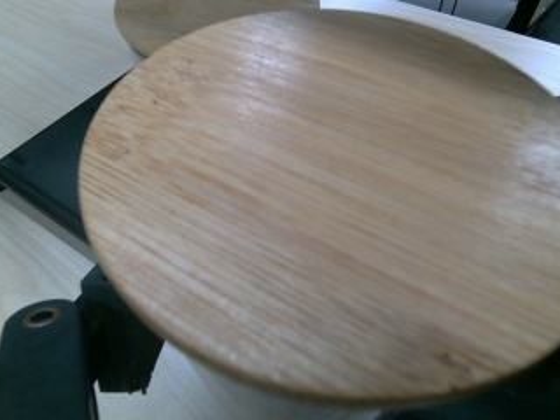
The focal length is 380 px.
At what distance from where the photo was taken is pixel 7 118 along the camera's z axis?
0.231m

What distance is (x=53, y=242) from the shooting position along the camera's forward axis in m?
0.179

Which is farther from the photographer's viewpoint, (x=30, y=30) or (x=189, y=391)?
(x=30, y=30)

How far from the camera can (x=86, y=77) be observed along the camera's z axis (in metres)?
0.256

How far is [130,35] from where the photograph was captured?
0.112 meters

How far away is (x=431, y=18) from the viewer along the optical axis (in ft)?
1.048

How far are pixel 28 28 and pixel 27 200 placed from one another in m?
0.195

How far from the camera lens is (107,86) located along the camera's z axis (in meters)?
0.231

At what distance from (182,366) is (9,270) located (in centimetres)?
9.4

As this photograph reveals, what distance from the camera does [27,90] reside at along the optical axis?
247 mm

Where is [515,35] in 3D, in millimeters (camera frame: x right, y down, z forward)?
(188, -139, 306)

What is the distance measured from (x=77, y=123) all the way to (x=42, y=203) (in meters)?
0.060

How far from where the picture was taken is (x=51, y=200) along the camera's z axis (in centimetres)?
17.5

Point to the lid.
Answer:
(349, 195)

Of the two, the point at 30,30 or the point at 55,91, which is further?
the point at 30,30

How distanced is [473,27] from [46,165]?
329 millimetres

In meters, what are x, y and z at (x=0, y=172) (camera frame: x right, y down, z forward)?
(-0.137, -0.019, 0.183)
